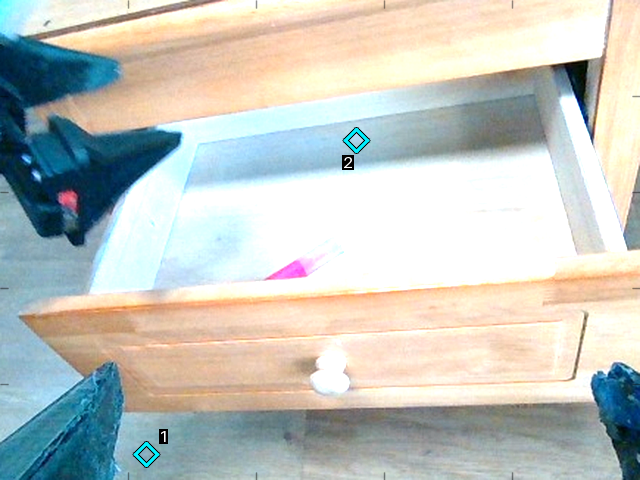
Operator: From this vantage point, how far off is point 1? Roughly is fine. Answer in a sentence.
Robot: By my estimate, point 1 is 28 inches from the camera.
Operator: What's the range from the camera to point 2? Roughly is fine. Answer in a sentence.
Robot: Seen from the camera, point 2 lies at a depth of 22 inches.
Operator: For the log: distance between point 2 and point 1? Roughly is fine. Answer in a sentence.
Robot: The distance separating point 2 and point 1 is roughly 18 inches.
